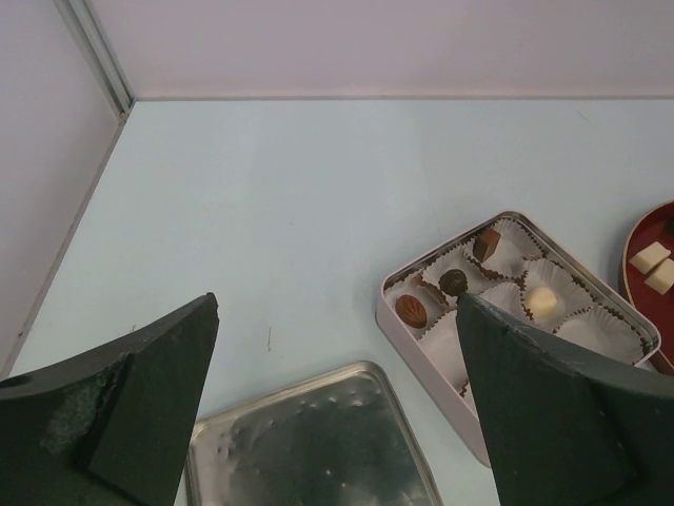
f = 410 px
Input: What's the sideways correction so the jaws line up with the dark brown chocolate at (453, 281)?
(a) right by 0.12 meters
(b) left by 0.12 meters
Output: (a) right by 0.12 meters
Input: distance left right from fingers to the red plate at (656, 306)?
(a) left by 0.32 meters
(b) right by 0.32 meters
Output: (b) right by 0.32 meters
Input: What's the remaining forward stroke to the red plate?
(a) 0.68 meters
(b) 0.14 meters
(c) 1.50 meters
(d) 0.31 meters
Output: (b) 0.14 meters
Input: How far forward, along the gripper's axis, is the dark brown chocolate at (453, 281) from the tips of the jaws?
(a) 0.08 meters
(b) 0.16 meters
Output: (b) 0.16 meters
